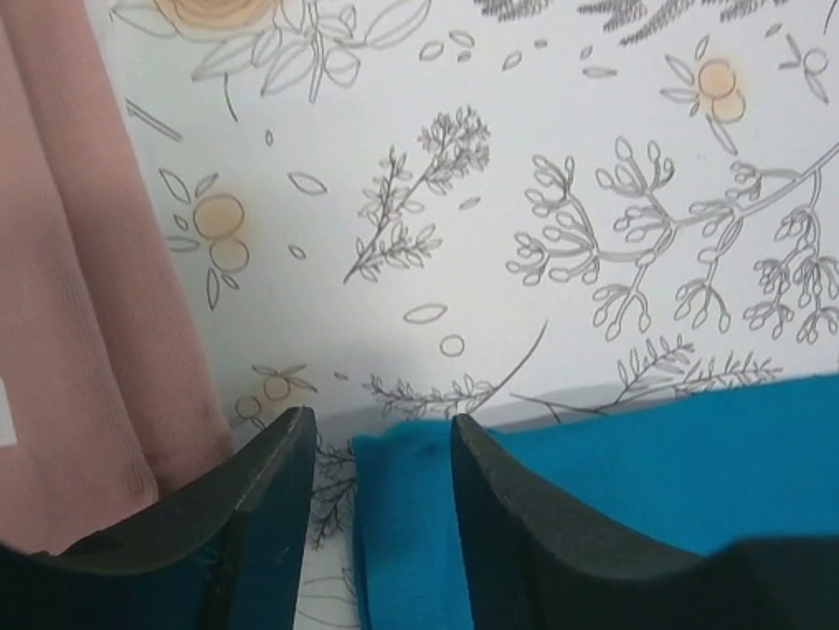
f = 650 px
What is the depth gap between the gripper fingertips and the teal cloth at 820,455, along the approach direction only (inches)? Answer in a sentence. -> Along the gripper's pointing direction, the teal cloth at 820,455 lies ahead of the fingertips by 0.5 inches.
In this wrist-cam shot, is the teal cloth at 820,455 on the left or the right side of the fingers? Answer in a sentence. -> To grasp the teal cloth at 820,455, the jaws have to slide right.
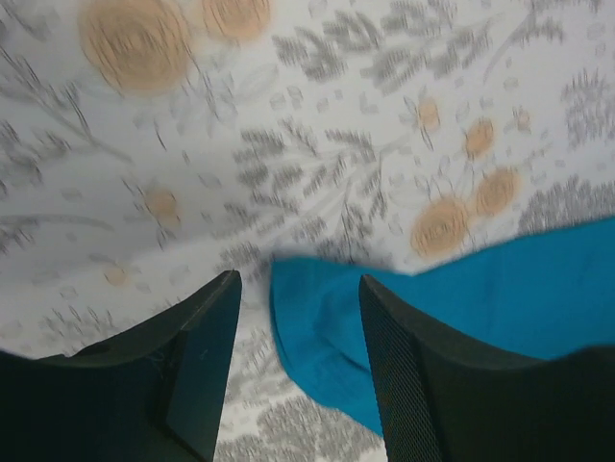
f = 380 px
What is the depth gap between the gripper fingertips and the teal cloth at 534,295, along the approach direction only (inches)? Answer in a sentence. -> Along the gripper's pointing direction, the teal cloth at 534,295 lies ahead of the fingertips by 2.4 inches.
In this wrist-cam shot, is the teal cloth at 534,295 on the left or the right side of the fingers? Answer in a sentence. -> To grasp the teal cloth at 534,295, the jaws have to slide right.
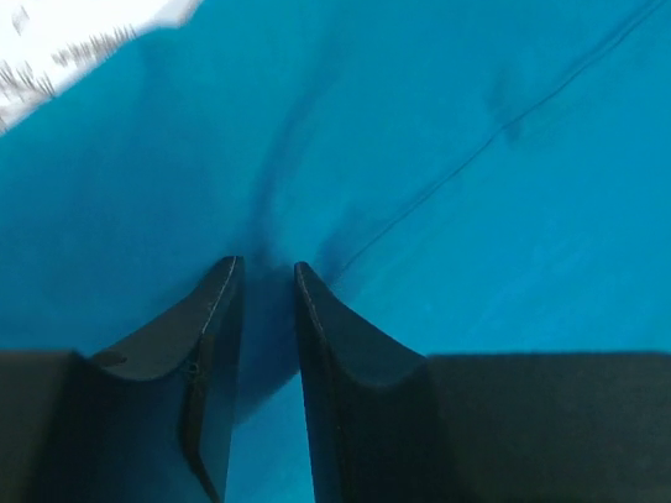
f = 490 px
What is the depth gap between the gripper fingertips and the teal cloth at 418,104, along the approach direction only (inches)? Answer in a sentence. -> Along the gripper's pointing direction, the teal cloth at 418,104 lies ahead of the fingertips by 1.9 inches.
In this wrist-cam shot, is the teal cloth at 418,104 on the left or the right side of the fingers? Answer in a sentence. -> To grasp the teal cloth at 418,104, the jaws have to slide right.
